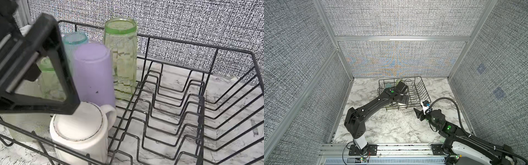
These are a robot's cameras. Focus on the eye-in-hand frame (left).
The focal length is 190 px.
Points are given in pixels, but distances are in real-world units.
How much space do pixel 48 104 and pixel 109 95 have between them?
0.517 feet

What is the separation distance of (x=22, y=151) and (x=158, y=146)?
0.850ft

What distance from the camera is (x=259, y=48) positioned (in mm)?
550

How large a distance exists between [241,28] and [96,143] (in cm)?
48.4

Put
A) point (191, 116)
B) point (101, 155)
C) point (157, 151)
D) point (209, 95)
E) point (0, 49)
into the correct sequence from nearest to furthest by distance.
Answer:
point (0, 49) → point (101, 155) → point (157, 151) → point (191, 116) → point (209, 95)

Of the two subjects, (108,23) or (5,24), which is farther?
(108,23)

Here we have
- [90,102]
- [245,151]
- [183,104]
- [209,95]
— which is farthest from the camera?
[209,95]

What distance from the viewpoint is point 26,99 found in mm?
116

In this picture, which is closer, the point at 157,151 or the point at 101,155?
the point at 101,155

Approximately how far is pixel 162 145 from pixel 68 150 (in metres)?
0.212

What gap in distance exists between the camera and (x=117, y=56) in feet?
1.175

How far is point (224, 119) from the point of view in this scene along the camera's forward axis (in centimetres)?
43.9

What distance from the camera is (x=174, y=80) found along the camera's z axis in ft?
1.746

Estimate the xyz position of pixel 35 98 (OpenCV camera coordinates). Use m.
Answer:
(-0.070, 0.011, 0.124)

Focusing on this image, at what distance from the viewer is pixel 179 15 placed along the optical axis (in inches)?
23.00

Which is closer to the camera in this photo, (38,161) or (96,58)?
(96,58)

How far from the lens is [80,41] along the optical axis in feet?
1.294

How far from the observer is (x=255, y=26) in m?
0.534

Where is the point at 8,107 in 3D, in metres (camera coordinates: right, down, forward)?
(-0.077, 0.014, 0.104)

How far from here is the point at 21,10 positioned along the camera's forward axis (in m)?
0.769

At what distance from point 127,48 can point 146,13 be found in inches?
11.55

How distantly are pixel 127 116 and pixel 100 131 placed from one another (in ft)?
0.570

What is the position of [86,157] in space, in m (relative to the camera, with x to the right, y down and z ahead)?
(-0.053, 0.080, 0.200)
